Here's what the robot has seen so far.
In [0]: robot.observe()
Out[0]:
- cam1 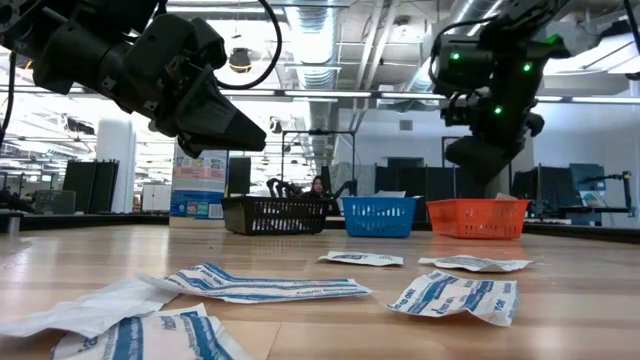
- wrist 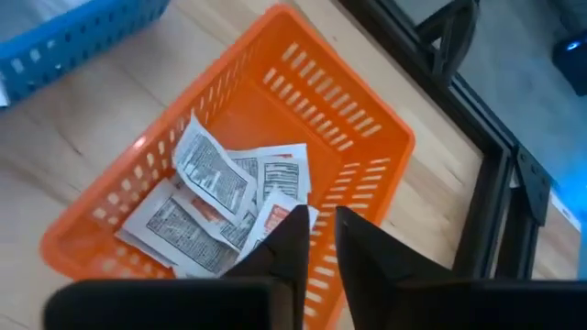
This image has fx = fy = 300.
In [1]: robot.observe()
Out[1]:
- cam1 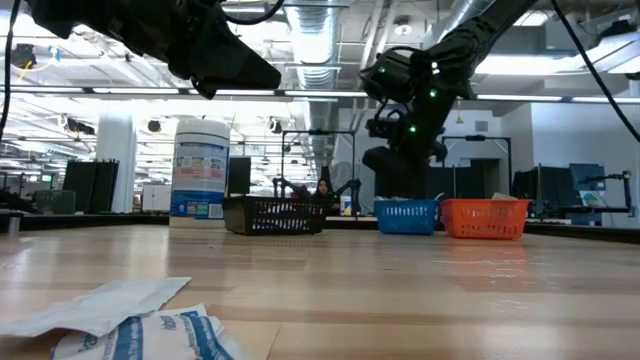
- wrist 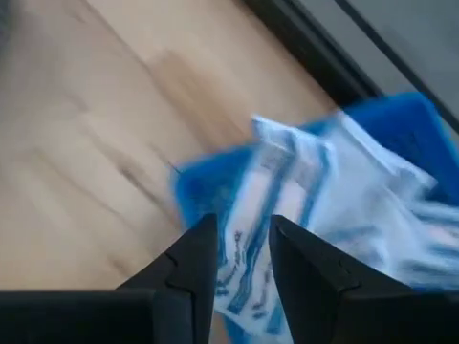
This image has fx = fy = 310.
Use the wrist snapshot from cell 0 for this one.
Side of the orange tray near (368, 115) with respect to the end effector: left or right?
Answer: right
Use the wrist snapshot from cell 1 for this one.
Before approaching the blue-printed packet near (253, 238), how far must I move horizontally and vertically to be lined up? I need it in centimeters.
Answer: 0.5 cm to the right and 1.5 cm down
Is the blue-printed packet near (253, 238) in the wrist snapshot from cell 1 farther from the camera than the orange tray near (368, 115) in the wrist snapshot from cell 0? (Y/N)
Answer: N
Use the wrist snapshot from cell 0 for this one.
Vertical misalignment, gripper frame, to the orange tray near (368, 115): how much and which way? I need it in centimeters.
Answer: 2.0 cm up
